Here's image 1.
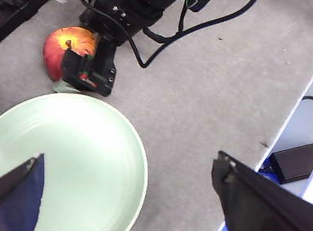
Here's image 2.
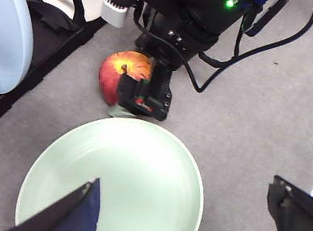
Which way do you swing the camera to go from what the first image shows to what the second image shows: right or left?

Left.

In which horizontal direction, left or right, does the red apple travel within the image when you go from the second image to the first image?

Left.

